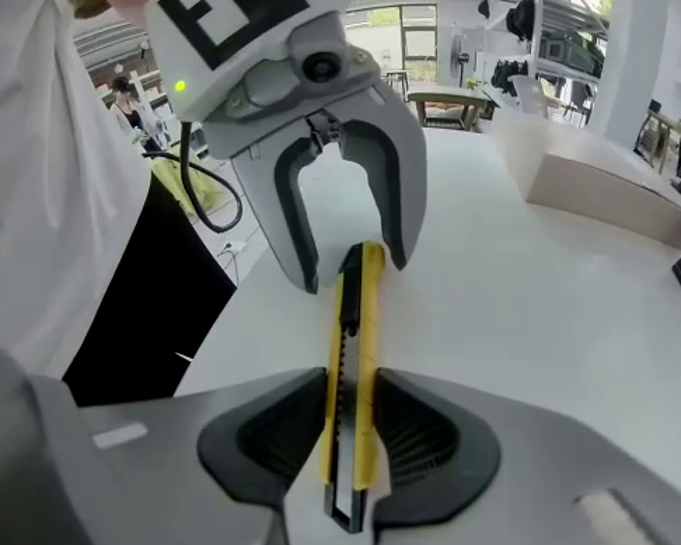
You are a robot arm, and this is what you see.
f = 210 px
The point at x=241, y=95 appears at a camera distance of 0.08 m.
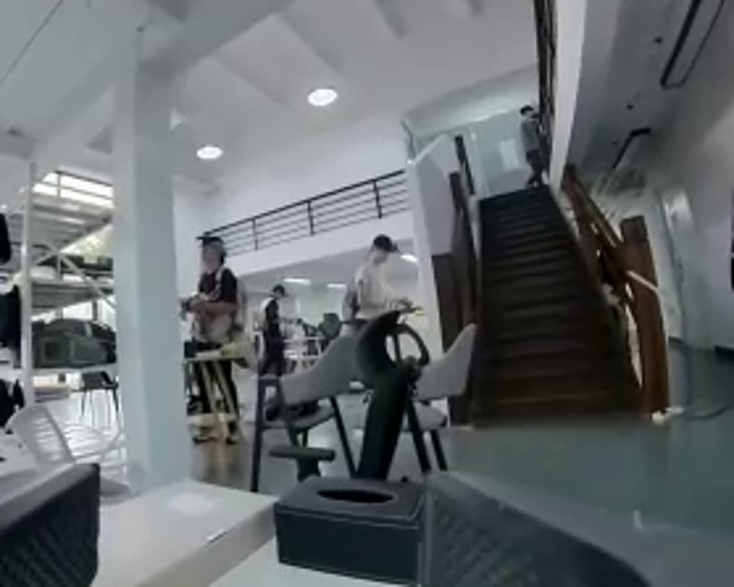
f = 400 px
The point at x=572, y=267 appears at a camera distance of 4.21 m.
